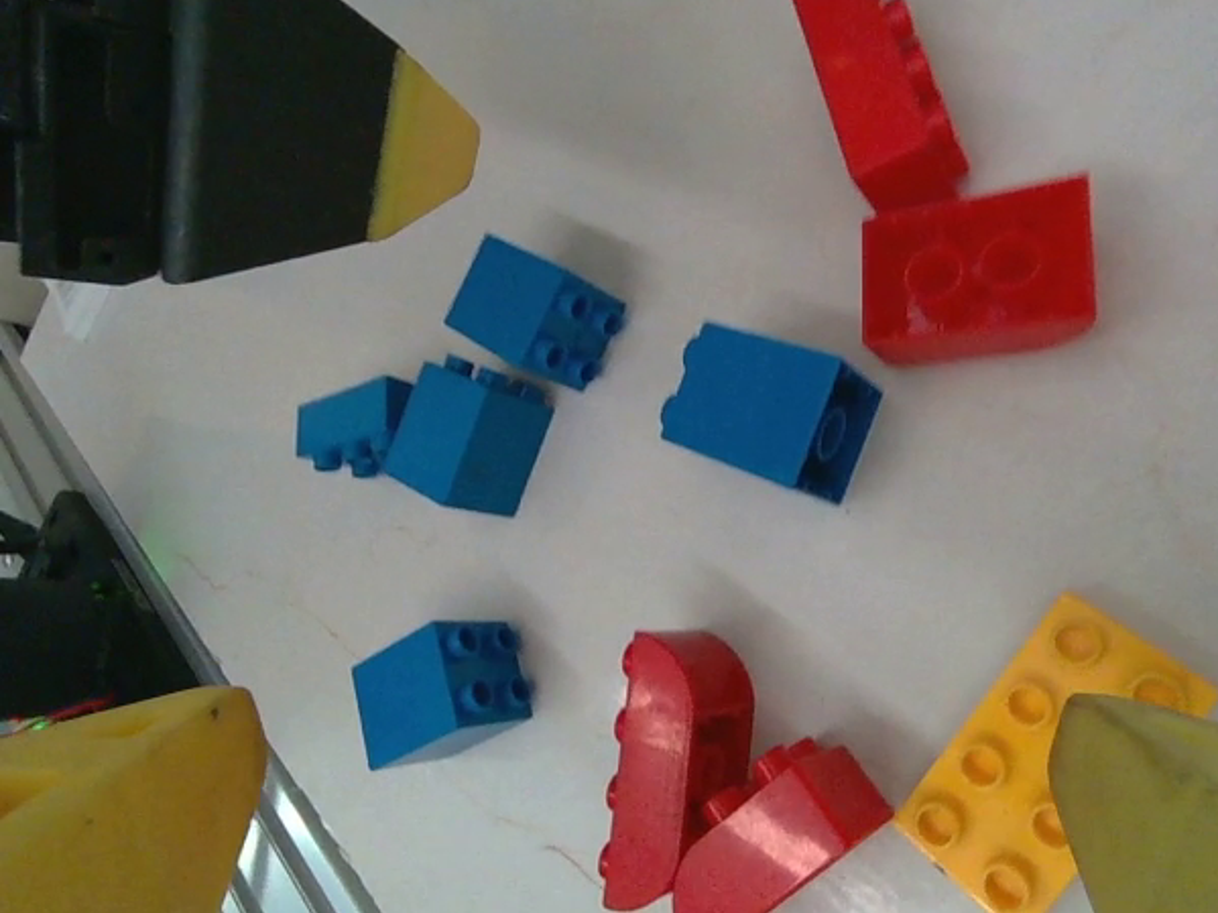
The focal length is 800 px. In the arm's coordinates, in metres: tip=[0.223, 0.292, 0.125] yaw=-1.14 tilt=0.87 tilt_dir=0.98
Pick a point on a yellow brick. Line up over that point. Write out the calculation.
Yellow brick: pixel (983, 812)
Where the gripper would land: (907, 689)
Offset right in the image ~ 0.017 m
Offset up in the image ~ -0.023 m
Image right, in the arm's axes = (cos(yaw), sin(yaw)) = (cos(-1.14), sin(-1.14)) = (0.418, -0.909)
Image up, in the arm's axes = (-sin(yaw), cos(yaw)) = (0.909, 0.418)
Move = offset right * image right + offset up * image up = 0.017 * (0.418, -0.909) + (-0.023) * (0.909, 0.418) = (-0.014, -0.025) m
Goal = tip + move = (0.223, 0.292) + (-0.014, -0.025) = (0.209, 0.267) m
Length of the move = sqrt((-0.014)**2 + (-0.025)**2) = 0.029 m
Lined up to begin with (within 0.02 m)? 0.029 >= 0.02, so no
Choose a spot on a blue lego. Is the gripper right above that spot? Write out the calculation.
Blue lego: pixel (779, 409)
Where the gripper would land: (907, 689)
Offset right in the image ~ -0.016 m
Offset up in the image ~ 0.063 m
Image right, in the arm's axes = (cos(yaw), sin(yaw)) = (cos(-1.14), sin(-1.14)) = (0.418, -0.909)
Image up, in the arm's axes = (-sin(yaw), cos(yaw)) = (0.909, 0.418)
Move = offset right * image right + offset up * image up = -0.016 * (0.418, -0.909) + 0.063 * (0.909, 0.418) = (0.051, 0.041) m
Goal = tip + move = (0.223, 0.292) + (0.051, 0.041) = (0.274, 0.333) m
Length of the move = sqrt(0.051**2 + 0.041**2) = 0.065 m
Lined up (within 0.02 m)? 0.065 >= 0.02, so no
